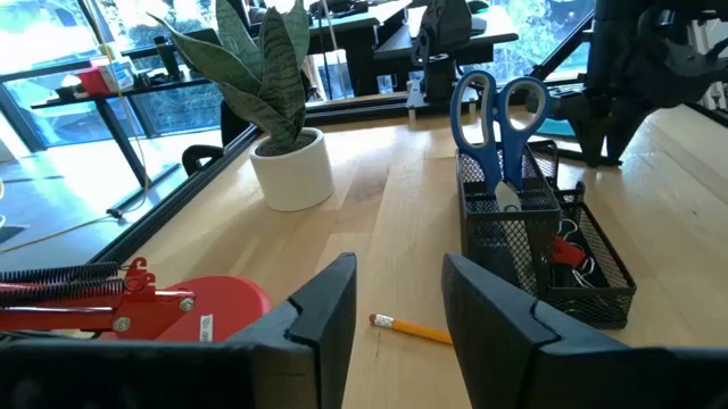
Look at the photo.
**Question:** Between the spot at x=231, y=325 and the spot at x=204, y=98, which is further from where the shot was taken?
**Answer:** the spot at x=204, y=98

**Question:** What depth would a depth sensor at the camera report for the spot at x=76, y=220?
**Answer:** approx. 2.456 metres

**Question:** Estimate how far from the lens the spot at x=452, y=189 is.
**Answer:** approx. 0.445 metres

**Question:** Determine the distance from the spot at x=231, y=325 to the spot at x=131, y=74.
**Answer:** approx. 2.224 metres

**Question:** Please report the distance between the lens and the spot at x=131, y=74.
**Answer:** approx. 1.977 metres

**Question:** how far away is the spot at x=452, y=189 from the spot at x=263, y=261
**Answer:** approx. 0.233 metres

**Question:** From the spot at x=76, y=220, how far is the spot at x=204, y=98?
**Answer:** approx. 1.387 metres

